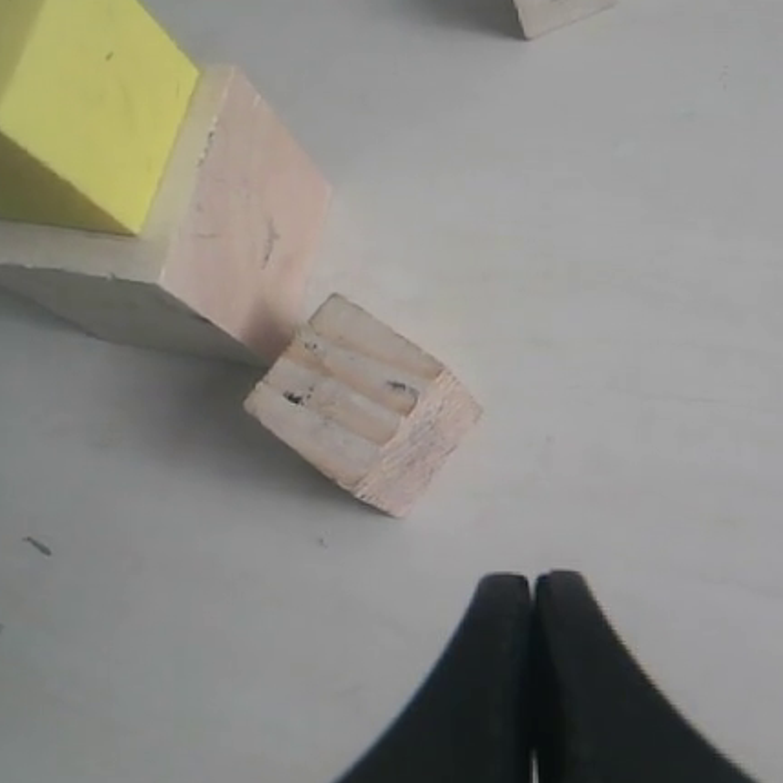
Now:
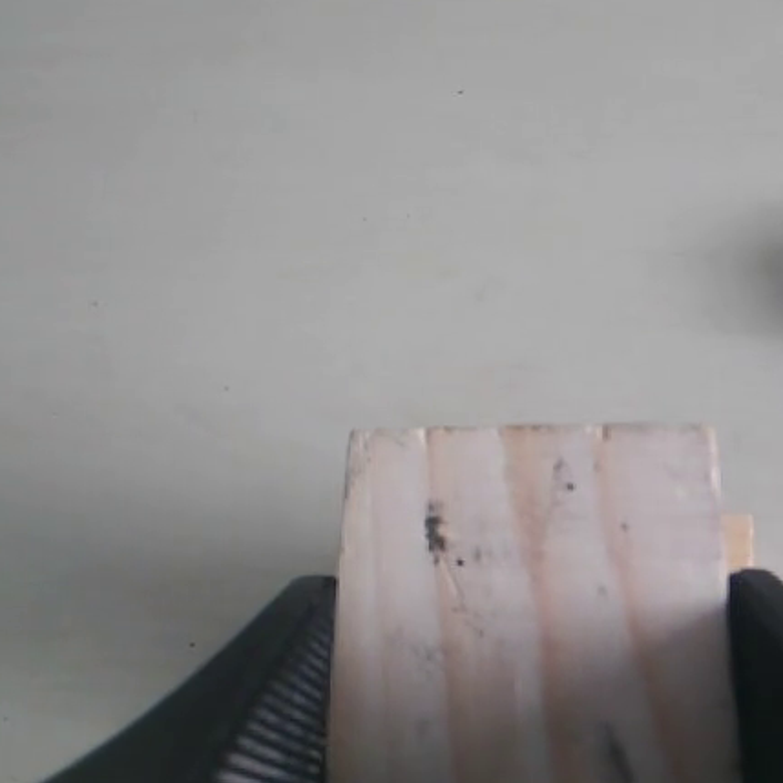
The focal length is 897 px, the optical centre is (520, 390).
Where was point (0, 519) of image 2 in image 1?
out of view
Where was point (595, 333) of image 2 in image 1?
[277, 12]
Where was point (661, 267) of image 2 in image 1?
out of view
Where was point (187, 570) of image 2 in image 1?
out of view
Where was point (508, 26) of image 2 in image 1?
out of view
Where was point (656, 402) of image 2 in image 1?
[307, 69]
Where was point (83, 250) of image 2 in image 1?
out of view
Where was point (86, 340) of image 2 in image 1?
out of view
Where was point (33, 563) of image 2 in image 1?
out of view
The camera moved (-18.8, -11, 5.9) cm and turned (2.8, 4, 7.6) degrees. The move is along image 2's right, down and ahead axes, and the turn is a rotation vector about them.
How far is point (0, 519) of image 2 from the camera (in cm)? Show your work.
Same point in image 1: out of view, so can't triangulate
Depth by eye ≈ 37.0 cm
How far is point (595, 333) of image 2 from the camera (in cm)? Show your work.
Same point in image 1: (277, 12)
Lens distortion: small
Corrected for the turn = (277, 12) rotated by (-2.8, -4, -7.6) degrees = (168, 94)
Parallax in x = 168 − 595 = -427 px
Pixels from centre = 168 − 520 = -352 px
Depth = (focal length × move right − pixels from centre × move ahead) ÷ parallax = (897 × (-18.8) − (-352) × 5.9) ÷ (-427) = (-16863.6 − (-2076.8)) ÷ (-427) = -14786.8 ÷ (-427) = 34.6 cm
